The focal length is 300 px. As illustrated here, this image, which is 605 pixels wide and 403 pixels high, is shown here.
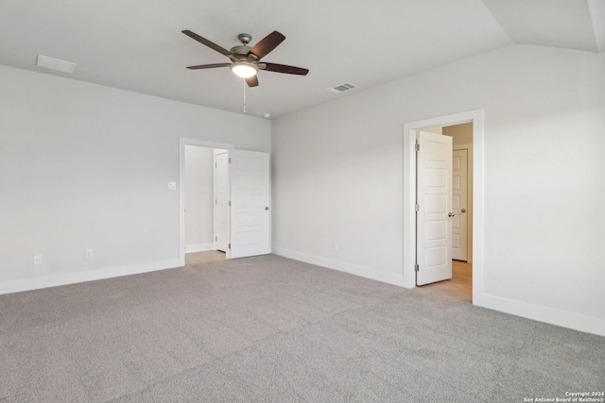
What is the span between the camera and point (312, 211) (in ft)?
18.3

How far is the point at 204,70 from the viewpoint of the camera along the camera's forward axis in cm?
385

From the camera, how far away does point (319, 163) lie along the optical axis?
5.43 meters

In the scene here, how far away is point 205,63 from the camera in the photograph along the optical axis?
369 cm

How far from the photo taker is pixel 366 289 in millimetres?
4051

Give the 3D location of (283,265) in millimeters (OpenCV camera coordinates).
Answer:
(-341, 1132, 5371)

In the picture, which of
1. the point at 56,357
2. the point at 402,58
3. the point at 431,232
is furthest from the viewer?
the point at 431,232

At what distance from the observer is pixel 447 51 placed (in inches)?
131

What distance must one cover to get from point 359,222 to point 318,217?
95 centimetres

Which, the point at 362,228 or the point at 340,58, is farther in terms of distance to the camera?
the point at 362,228

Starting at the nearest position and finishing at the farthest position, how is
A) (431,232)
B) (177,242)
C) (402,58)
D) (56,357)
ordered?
(56,357)
(402,58)
(431,232)
(177,242)

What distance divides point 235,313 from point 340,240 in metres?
2.33

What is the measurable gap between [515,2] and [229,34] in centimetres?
244

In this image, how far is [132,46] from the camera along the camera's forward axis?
10.7ft

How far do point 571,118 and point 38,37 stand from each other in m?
5.23

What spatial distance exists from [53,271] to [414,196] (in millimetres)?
4998

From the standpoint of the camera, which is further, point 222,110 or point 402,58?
point 222,110

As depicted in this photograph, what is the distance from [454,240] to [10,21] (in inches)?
267

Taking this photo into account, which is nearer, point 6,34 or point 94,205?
point 6,34

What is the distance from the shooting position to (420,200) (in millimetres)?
4148

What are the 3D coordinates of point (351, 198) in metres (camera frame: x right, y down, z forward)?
(0.77, -0.05, 4.85)

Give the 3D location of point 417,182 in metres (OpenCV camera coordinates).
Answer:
(1.56, -0.26, 4.14)

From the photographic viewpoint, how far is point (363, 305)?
346 cm
